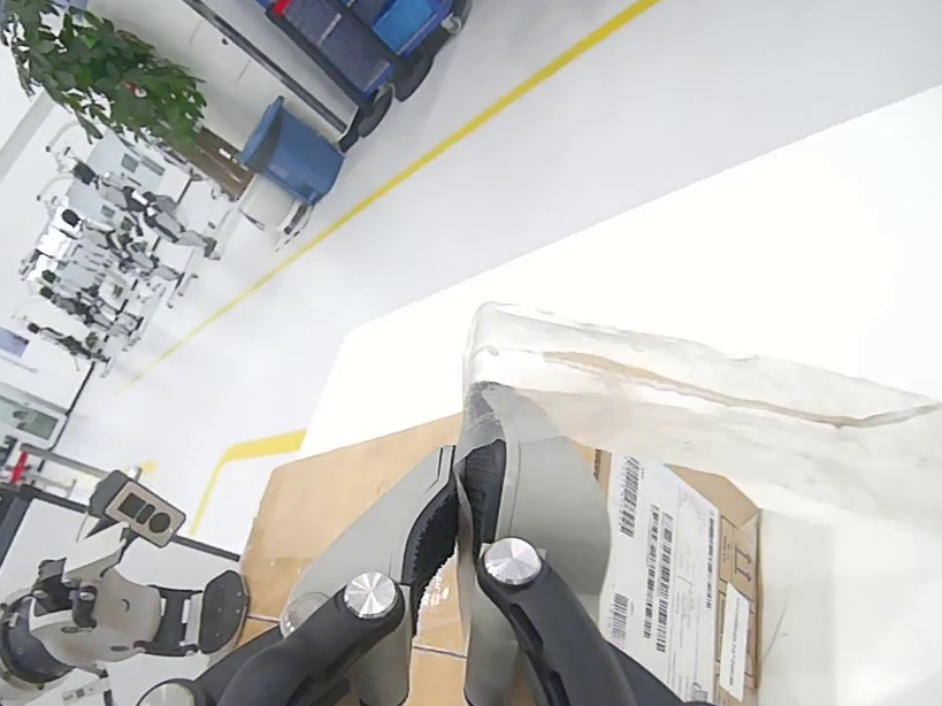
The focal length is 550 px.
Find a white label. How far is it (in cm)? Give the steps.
Pixel: (738, 612)
Edges: (731, 694), (738, 590)
Size in pixels = √((738 - 731)² + (694 - 590)²) = 104 px
Actual size ≈ 4.9 cm
Distance from the camera = focal length × actual size / size in pixels = 550 × 4.9 / 104 = 25.9 cm
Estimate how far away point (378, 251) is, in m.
2.602
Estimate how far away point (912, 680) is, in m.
0.237
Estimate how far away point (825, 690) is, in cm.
26.0
